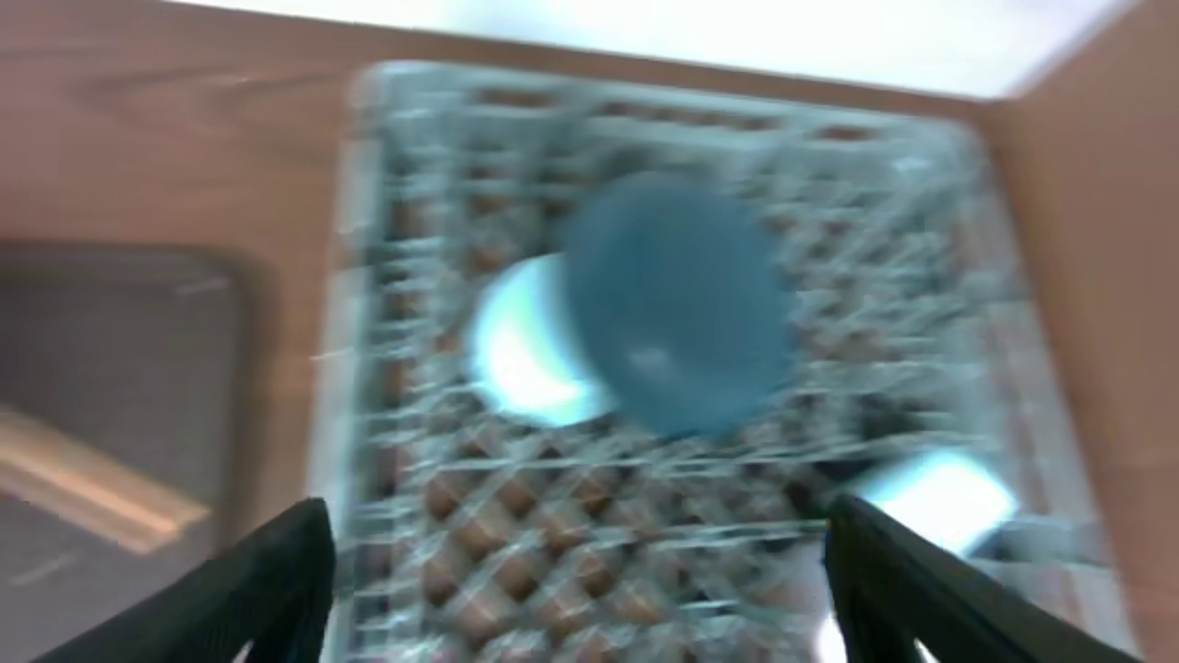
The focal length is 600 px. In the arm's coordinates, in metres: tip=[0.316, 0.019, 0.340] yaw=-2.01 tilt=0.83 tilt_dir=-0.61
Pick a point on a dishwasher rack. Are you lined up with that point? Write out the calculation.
Dishwasher rack: pixel (608, 535)
Spot straight below the gripper: (492, 566)
Offset right in the picture ≈ 0.079 m
Offset up in the picture ≈ 0.022 m
Picture right, in the arm's axes = (cos(yaw), sin(yaw)) = (cos(-2.01), sin(-2.01)) = (-0.425, -0.905)
Picture up, in the arm's axes = (-sin(yaw), cos(yaw)) = (0.905, -0.425)
Move = offset right * picture right + offset up * picture up = 0.079 * (-0.425, -0.905) + 0.022 * (0.905, -0.425) = (-0.014, -0.081) m
Goal = tip + move = (0.316, 0.019) + (-0.014, -0.081) = (0.302, -0.062) m
Length of the move = sqrt((-0.014)^2 + (-0.081)^2) = 0.082 m
Lined up (within 0.02 m)? 0.082 >= 0.02, so no
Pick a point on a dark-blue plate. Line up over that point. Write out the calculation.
Dark-blue plate: pixel (673, 302)
Spot straight below the gripper: (492, 566)
Offset right in the picture ≈ 0.098 m
Offset up in the picture ≈ 0.154 m
Picture right, in the arm's axes = (cos(yaw), sin(yaw)) = (cos(-2.01), sin(-2.01)) = (-0.425, -0.905)
Picture up, in the arm's axes = (-sin(yaw), cos(yaw)) = (0.905, -0.425)
Move = offset right * picture right + offset up * picture up = 0.098 * (-0.425, -0.905) + 0.154 * (0.905, -0.425) = (0.098, -0.154) m
Goal = tip + move = (0.316, 0.019) + (0.098, -0.154) = (0.414, -0.135) m
Length of the move = sqrt(0.098^2 + (-0.154)^2) = 0.183 m
Lined up to begin with (within 0.02 m)? 0.183 >= 0.02, so no
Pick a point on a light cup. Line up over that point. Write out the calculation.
Light cup: pixel (940, 498)
Spot straight below the gripper: (492, 566)
Offset right in the picture ≈ 0.282 m
Offset up in the picture ≈ 0.043 m
Picture right, in the arm's axes = (cos(yaw), sin(yaw)) = (cos(-2.01), sin(-2.01)) = (-0.425, -0.905)
Picture up, in the arm's axes = (-sin(yaw), cos(yaw)) = (0.905, -0.425)
Move = offset right * picture right + offset up * picture up = 0.282 * (-0.425, -0.905) + 0.043 * (0.905, -0.425) = (-0.081, -0.273) m
Goal = tip + move = (0.316, 0.019) + (-0.081, -0.273) = (0.235, -0.254) m
Length of the move = sqrt((-0.081)^2 + (-0.273)^2) = 0.285 m
Lined up to begin with (within 0.02 m)? 0.285 >= 0.02, so no
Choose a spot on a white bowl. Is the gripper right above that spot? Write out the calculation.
White bowl: pixel (525, 341)
Spot straight below the gripper: (492, 566)
Offset right in the picture ≈ 0.009 m
Offset up in the picture ≈ 0.130 m
Picture right, in the arm's axes = (cos(yaw), sin(yaw)) = (cos(-2.01), sin(-2.01)) = (-0.425, -0.905)
Picture up, in the arm's axes = (-sin(yaw), cos(yaw)) = (0.905, -0.425)
Move = offset right * picture right + offset up * picture up = 0.009 * (-0.425, -0.905) + 0.130 * (0.905, -0.425) = (0.114, -0.063) m
Goal = tip + move = (0.316, 0.019) + (0.114, -0.063) = (0.430, -0.044) m
Length of the move = sqrt(0.114^2 + (-0.063)^2) = 0.130 m
Lined up (within 0.02 m)? 0.130 >= 0.02, so no
